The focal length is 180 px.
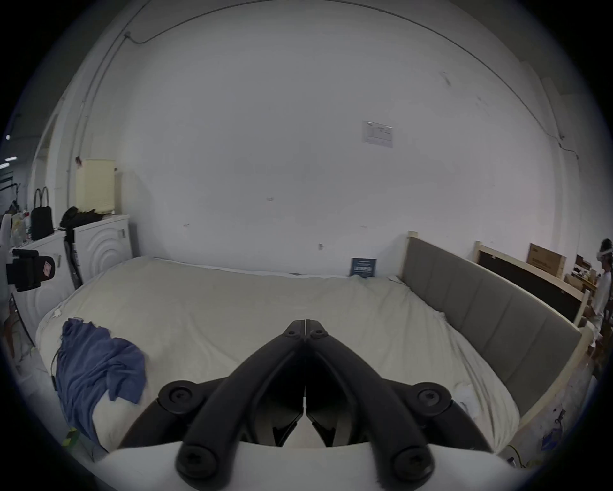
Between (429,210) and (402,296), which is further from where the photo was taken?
(429,210)

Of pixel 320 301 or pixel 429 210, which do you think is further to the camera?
pixel 429 210

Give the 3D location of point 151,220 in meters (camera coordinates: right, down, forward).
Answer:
(-1.277, -0.209, 1.123)

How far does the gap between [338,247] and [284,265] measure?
1.224ft

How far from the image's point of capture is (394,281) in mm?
1054

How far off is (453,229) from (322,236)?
1062 mm

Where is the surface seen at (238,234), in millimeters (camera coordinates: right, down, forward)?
(-451, -75, 1146)

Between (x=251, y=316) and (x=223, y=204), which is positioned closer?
(x=251, y=316)

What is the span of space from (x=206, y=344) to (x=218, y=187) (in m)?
0.961

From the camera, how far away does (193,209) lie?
1.105m

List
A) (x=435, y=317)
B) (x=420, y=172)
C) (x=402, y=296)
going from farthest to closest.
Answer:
(x=420, y=172)
(x=402, y=296)
(x=435, y=317)

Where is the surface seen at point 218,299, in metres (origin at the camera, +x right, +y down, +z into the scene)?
(-0.399, 0.244, 0.739)

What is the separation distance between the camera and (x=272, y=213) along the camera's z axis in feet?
3.653

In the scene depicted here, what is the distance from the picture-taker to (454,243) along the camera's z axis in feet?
3.770

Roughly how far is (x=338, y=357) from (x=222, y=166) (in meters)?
1.261

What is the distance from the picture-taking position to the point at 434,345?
48.5 centimetres

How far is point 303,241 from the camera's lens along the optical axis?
1.154 meters

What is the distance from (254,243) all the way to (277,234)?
0.168m

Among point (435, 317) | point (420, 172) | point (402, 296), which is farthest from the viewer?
point (420, 172)

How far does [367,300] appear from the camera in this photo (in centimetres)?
83.8

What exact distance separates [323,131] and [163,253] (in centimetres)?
151.1

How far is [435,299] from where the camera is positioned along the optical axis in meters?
0.712

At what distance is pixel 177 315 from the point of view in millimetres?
571
